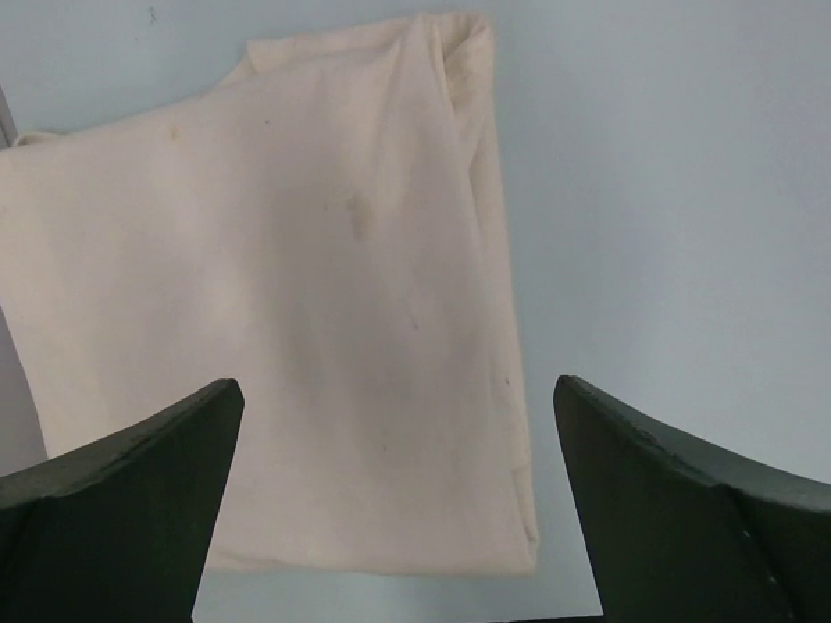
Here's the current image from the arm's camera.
- Based on this wrist cam shot, is the cream t-shirt at [300, 294] left of where the TCP is now? True or false?
- True
- Estimate depth: the cream t-shirt at [300, 294]. Don't use digits.
- Twenty-four centimetres
